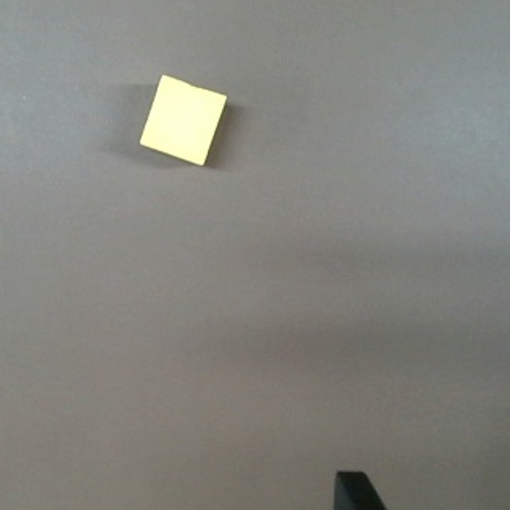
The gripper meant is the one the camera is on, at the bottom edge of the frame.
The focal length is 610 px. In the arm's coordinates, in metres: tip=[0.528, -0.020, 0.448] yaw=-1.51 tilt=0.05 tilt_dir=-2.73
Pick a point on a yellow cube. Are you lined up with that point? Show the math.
Yellow cube: pixel (183, 117)
Spot straight below the gripper: (175, 272)
Gap right in the picture ≈ 0.011 m
Gap up in the picture ≈ 0.145 m
Picture right, in the arm's axes = (cos(yaw), sin(yaw)) = (cos(-1.51), sin(-1.51)) = (0.061, -0.998)
Picture up, in the arm's axes = (-sin(yaw), cos(yaw)) = (0.998, 0.061)
Move = gap right × picture right + gap up × picture up = 0.011 × (0.061, -0.998) + 0.145 × (0.998, 0.061) = (0.145, -0.002) m
Target = tip + move = (0.528, -0.020) + (0.145, -0.002) = (0.673, -0.022) m
Distance to move = √(0.145² + (-0.002)²) = 0.145 m
Lined up (within 0.02 m)? 0.145 ≥ 0.02, so no
